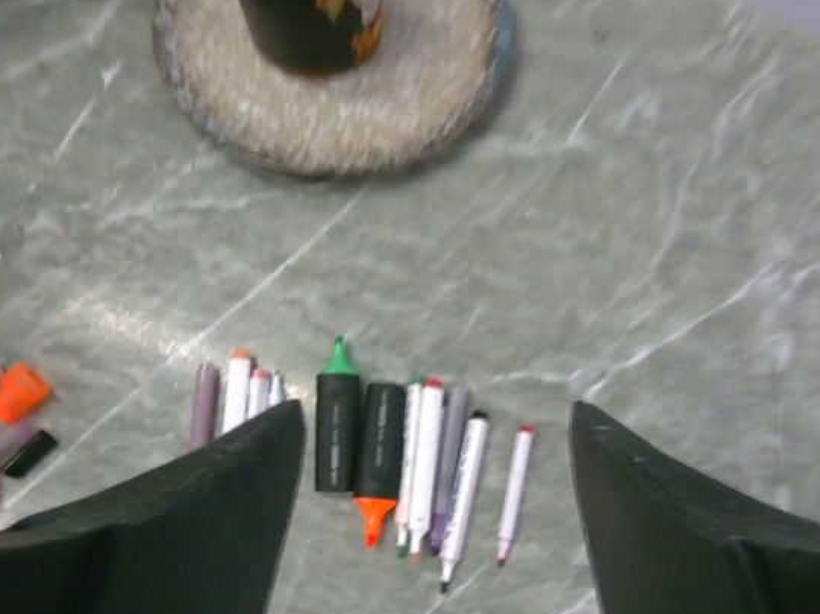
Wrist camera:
lateral correction for the orange cap located at (17, 390): Left
the green cap located at (341, 367) along-axis offset from the gripper tips: 151 mm
fingertip advance needed to reach the orange cap located at (17, 390): 126 mm
the green cap located at (341, 367) horizontal side vs hand: Left
